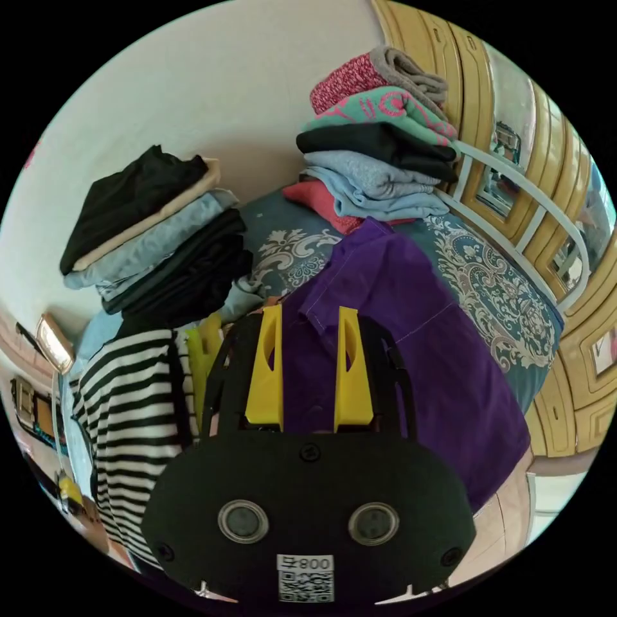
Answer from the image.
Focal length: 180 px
Between the spot at pixel <211, 188> and the spot at pixel <258, 441>, the lens is nearest to the spot at pixel <258, 441>.
The spot at pixel <229, 447> appears at a camera distance of 44 mm.
Checking the spot at pixel <245, 457> against the spot at pixel <412, 172>, the farther from the camera turns out to be the spot at pixel <412, 172>.
The range from the camera to the spot at pixel <234, 452> is 43 mm.
